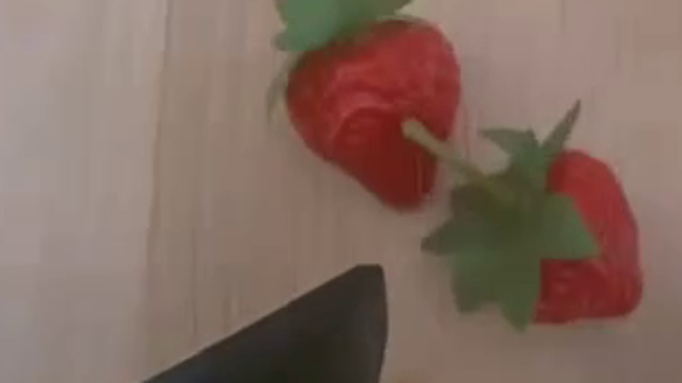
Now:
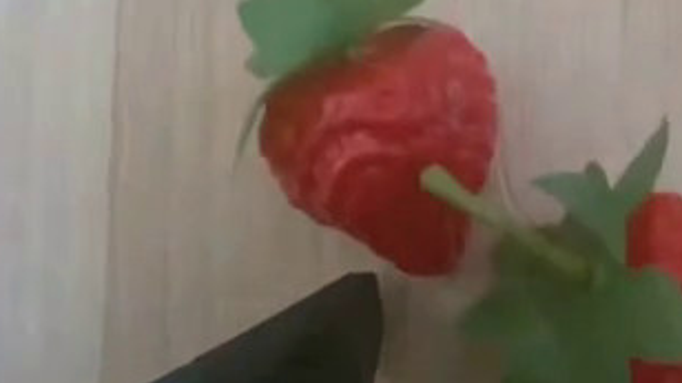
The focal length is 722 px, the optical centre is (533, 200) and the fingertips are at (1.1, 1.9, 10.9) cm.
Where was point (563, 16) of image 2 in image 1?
[514, 22]
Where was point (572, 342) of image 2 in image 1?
[502, 250]
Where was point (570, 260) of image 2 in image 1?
[504, 192]
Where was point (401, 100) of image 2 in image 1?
[391, 72]
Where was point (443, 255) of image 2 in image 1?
[415, 194]
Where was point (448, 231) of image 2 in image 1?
[419, 174]
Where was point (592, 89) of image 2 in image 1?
[534, 79]
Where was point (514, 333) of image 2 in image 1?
[462, 246]
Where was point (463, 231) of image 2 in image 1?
[431, 173]
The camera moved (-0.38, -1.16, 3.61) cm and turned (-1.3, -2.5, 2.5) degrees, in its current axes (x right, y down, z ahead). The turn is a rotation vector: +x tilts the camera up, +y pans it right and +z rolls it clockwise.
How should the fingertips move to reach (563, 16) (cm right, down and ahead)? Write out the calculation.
In image 1: (514, 22)
Lens distortion: small
With the camera's turn undone = (514, 22) rotated by (1.3, 2.5, -2.5) degrees = (537, 5)
Shift in x = 537 - 563 = -26 px
Pixels from centre = 537 - 533 = 4 px
Depth = (focal length × move right - pixels from centre × move ahead) / shift = (722 × (-0.38) - 4 × 3.61) / (-26) = (-274.36 - 14.44) / (-26) = -288.8 / (-26) = 11.1 cm
Right of the camera = (x - centre x) × depth / focal length = (563 - 533) × 11.1 / 722 = 0.5 cm
Down from the camera = (y - centre y) × depth / focal length = (16 - 200) × 11.1 / 722 = -2.8 cm
Offset = (right, down, depth) - fingertips = (0.5, -2.8, 11.1) - (1.1, 1.9, 10.9) = (-0.6, -4.7, 0.2) cm
Between the fingers? no
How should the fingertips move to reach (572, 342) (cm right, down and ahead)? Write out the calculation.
In image 1: (502, 250)
Lens distortion: small
With the camera's turn undone = (502, 250) rotated by (1.3, 2.5, -2.5) degrees = (535, 234)
Shift in y = 234 - 342 = -108 px
Pixels from centre = 234 - 200 = 34 px
Depth = (focal length × move down - pixels from centre × move ahead) / shift = (722 × (-1.16) - 34 × 3.61) / (-108) = (-837.52 - 122.74) / (-108) = -960.26 / (-108) = 8.9 cm
Right of the camera = (x - centre x) × depth / focal length = (572 - 533) × 8.9 / 722 = 0.5 cm
Down from the camera = (y - centre y) × depth / focal length = (342 - 200) × 8.9 / 722 = 1.8 cm
Offset = (right, down, depth) - fingertips = (0.5, 1.8, 8.9) - (1.1, 1.9, 10.9) = (-0.6, -0.1, -2.0) cm
Between the fingers? yes
